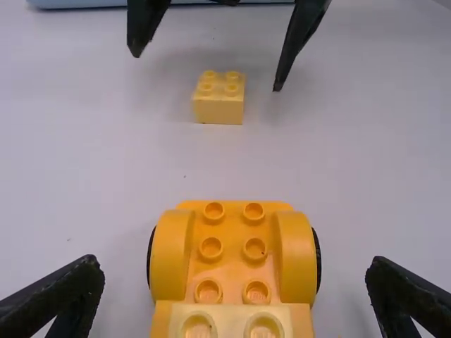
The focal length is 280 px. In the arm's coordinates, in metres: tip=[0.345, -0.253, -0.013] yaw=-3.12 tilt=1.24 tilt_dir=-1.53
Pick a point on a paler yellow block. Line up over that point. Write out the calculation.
Paler yellow block: pixel (176, 320)
Going straight down, the gripper lands at: (233, 273)
Error right in the picture ≈ -0.013 m
Error up in the picture ≈ -0.021 m
Picture right, in the arm's axes = (cos(yaw), sin(yaw)) = (cos(-3.12), sin(-3.12)) = (-1.000, -0.022)
Picture up, in the arm's axes = (-sin(yaw), cos(yaw)) = (0.022, -1.000)
Move = error right · picture right + error up · picture up = -0.013 · (-1.000, -0.022) + (-0.021) · (0.022, -1.000) = (0.013, 0.021) m
Target = tip + move = (0.345, -0.253) + (0.013, 0.021) = (0.358, -0.232) m
Distance to move = √(0.013² + 0.021²) = 0.025 m
Lined up before the move (within 0.02 m)? 0.025 ≥ 0.02, so no
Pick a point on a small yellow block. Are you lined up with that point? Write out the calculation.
Small yellow block: pixel (218, 96)
Going straight down, the gripper lands at: (233, 273)
Error right in the picture ≈ -0.009 m
Error up in the picture ≈ 0.113 m
Picture right, in the arm's axes = (cos(yaw), sin(yaw)) = (cos(-3.12), sin(-3.12)) = (-1.000, -0.022)
Picture up, in the arm's axes = (-sin(yaw), cos(yaw)) = (0.022, -1.000)
Move = error right · picture right + error up · picture up = -0.009 · (-1.000, -0.022) + 0.113 · (0.022, -1.000) = (0.011, -0.113) m
Target = tip + move = (0.345, -0.253) + (0.011, -0.113) = (0.356, -0.366) m
Distance to move = √(0.011² + (-0.113)²) = 0.114 m
Lined up (within 0.02 m)? 0.114 ≥ 0.02, so no
